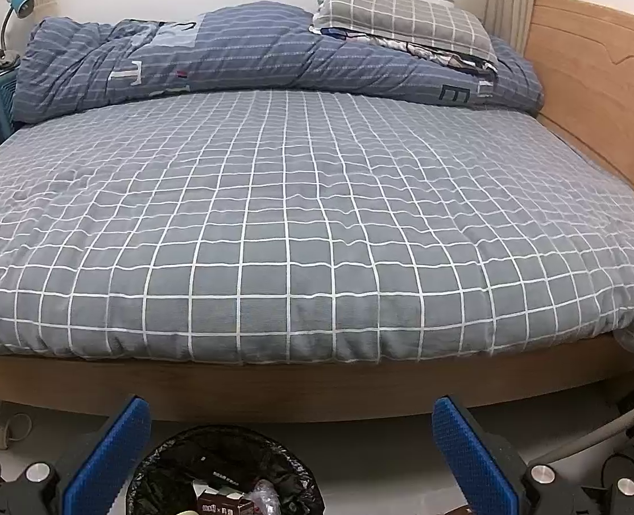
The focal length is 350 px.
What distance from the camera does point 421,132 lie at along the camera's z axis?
787 mm

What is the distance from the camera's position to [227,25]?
943 mm

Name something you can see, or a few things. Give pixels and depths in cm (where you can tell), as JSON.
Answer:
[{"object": "black bag", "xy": [167, 464], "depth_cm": 44.0}, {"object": "grey checked cover", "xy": [275, 228], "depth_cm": 41.0}, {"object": "clear crumpled wrapper", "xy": [268, 501]}]

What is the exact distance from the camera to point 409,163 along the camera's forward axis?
2.002ft

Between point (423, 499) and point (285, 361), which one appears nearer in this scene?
point (285, 361)

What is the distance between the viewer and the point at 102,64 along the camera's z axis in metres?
0.911

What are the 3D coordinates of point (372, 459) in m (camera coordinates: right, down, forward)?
(0.129, 0.440, 0.674)

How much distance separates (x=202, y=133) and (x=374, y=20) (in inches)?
30.32

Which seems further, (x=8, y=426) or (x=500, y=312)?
(x=8, y=426)

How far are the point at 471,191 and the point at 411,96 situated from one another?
682 millimetres

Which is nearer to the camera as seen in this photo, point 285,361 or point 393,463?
point 285,361

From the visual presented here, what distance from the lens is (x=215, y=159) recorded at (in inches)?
22.89

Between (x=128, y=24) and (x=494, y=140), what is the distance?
52.30 inches

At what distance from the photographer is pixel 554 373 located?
493mm

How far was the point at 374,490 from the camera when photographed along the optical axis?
61.8 centimetres

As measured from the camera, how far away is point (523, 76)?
41.64 inches

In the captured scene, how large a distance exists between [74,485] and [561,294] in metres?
0.500

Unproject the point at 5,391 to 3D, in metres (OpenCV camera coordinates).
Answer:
(-0.565, 0.222, 0.413)
